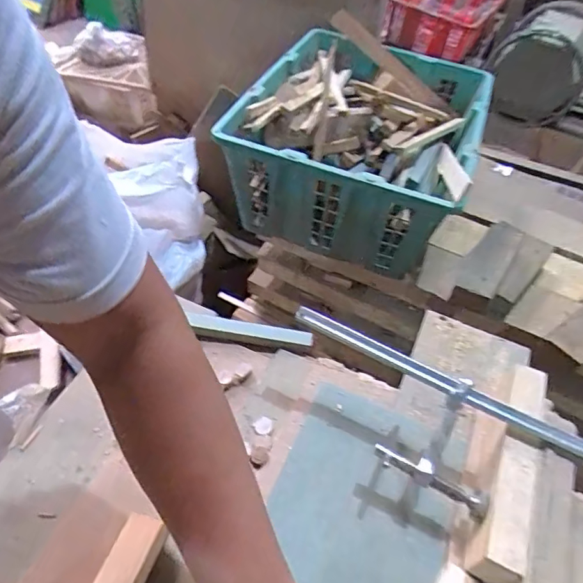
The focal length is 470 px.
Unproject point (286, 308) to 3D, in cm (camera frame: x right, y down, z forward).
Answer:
(-1.2, 3.9, 106.5)

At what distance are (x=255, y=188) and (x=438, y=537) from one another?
23.62 inches

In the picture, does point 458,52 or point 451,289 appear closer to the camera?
point 451,289

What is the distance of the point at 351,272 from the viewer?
2.952ft

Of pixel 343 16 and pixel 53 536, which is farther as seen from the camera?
pixel 343 16

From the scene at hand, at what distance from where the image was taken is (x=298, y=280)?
3.255 feet

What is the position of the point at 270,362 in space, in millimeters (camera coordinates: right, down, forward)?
(-26, 87, 572)

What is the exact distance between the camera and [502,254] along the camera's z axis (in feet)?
2.556

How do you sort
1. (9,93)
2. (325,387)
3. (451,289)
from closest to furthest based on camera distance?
(9,93) < (325,387) < (451,289)

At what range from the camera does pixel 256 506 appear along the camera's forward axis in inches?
12.63

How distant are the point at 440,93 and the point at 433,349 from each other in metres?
0.698

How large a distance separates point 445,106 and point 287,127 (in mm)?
472

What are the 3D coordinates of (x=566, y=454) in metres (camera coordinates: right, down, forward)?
(0.255, 0.152, 0.434)

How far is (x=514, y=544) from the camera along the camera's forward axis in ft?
1.249

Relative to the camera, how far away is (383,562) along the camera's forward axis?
0.426 meters

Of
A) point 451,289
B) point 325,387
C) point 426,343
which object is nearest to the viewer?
point 325,387

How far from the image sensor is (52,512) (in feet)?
1.445

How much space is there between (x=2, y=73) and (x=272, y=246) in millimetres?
779

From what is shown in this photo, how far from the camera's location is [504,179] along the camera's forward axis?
4.352 feet

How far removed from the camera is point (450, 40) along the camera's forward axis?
181.4 centimetres

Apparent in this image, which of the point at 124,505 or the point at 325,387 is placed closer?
the point at 124,505

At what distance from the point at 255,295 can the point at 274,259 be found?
128 mm

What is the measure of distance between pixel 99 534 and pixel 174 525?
154mm
